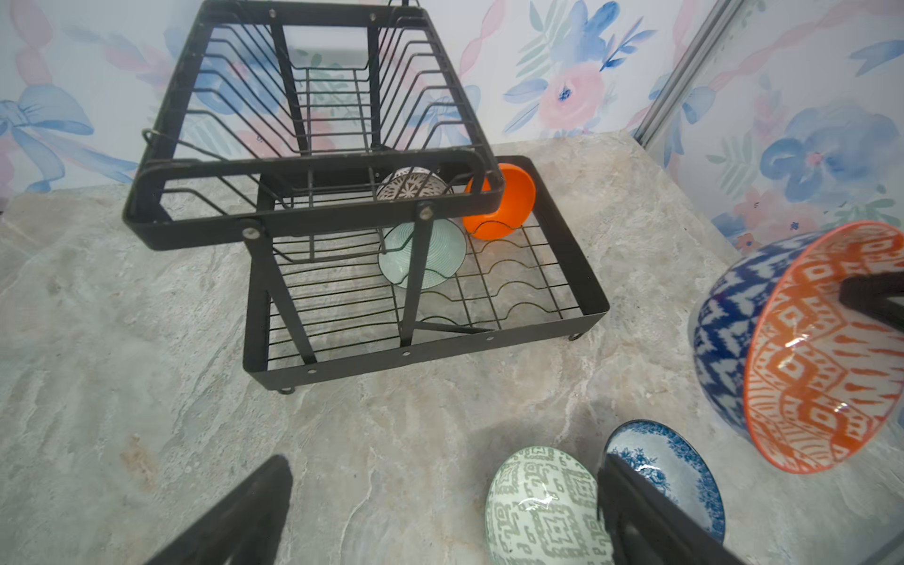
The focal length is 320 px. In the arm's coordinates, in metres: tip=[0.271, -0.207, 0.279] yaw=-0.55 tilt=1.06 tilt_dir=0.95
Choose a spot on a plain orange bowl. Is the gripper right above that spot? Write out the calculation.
Plain orange bowl: at (488, 226)
Spot straight below the gripper: (410, 506)
Error right in the picture ≈ 0.102 m
Error up in the picture ≈ 0.339 m
Picture right, in the arm's axes = (cos(yaw), sin(yaw)) = (cos(-0.55), sin(-0.55)) = (0.853, -0.523)
Picture up, in the arm's axes = (-sin(yaw), cos(yaw)) = (0.523, 0.853)
Move = error right · picture right + error up · picture up = 0.102 · (0.853, -0.523) + 0.339 · (0.523, 0.853) = (0.264, 0.236) m
New position = tip + move = (0.271, -0.207) + (0.264, 0.236) = (0.535, 0.029) m
Length of the move = √(0.264² + 0.236²) = 0.354 m
Lined up (within 0.02 m)? 0.354 ≥ 0.02, so no
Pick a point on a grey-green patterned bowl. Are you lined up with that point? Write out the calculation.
Grey-green patterned bowl: at (544, 526)
Spot straight below the gripper: (410, 506)
Error right in the picture ≈ 0.135 m
Error up in the picture ≈ -0.018 m
Picture right, in the arm's axes = (cos(yaw), sin(yaw)) = (cos(-0.55), sin(-0.55)) = (0.853, -0.523)
Picture up, in the arm's axes = (-sin(yaw), cos(yaw)) = (0.523, 0.853)
Move = error right · picture right + error up · picture up = 0.135 · (0.853, -0.523) + (-0.018) · (0.523, 0.853) = (0.106, -0.086) m
New position = tip + move = (0.271, -0.207) + (0.106, -0.086) = (0.377, -0.293) m
Length of the move = √(0.106² + (-0.086)²) = 0.136 m
Lined up (within 0.02 m)? 0.136 ≥ 0.02, so no
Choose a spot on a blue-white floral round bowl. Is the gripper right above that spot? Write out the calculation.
Blue-white floral round bowl: at (645, 442)
Spot straight below the gripper: (410, 506)
Error right in the picture ≈ 0.255 m
Error up in the picture ≈ 0.052 m
Picture right, in the arm's axes = (cos(yaw), sin(yaw)) = (cos(-0.55), sin(-0.55)) = (0.853, -0.523)
Picture up, in the arm's axes = (-sin(yaw), cos(yaw)) = (0.523, 0.853)
Move = error right · picture right + error up · picture up = 0.255 · (0.853, -0.523) + 0.052 · (0.523, 0.853) = (0.245, -0.089) m
New position = tip + move = (0.271, -0.207) + (0.245, -0.089) = (0.516, -0.296) m
Length of the move = √(0.245² + (-0.089)²) = 0.261 m
Lined up (within 0.02 m)? 0.261 ≥ 0.02, so no
